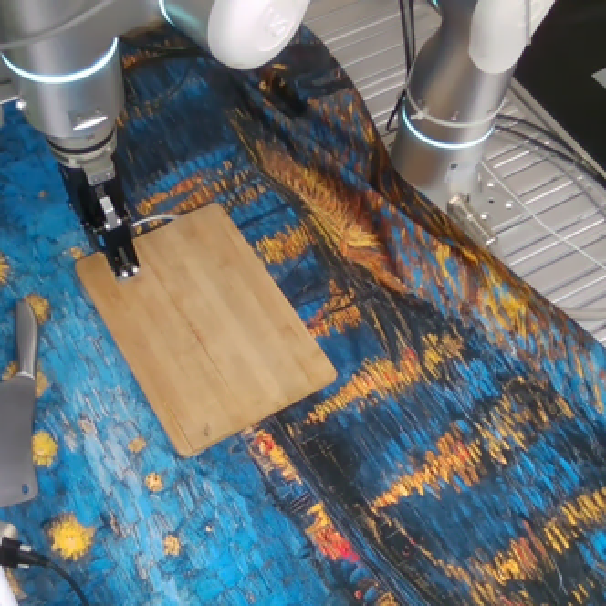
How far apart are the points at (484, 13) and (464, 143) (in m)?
0.221
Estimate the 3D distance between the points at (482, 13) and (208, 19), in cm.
39.9
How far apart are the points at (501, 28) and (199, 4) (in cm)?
42.8
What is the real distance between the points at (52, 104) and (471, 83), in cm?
53.0
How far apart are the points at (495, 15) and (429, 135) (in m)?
0.216
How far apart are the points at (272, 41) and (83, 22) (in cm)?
15.2
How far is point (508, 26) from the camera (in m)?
0.930
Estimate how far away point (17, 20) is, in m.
0.656
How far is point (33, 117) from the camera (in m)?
0.759
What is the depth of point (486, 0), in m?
0.899
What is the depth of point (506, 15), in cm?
91.1
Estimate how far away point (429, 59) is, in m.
1.028
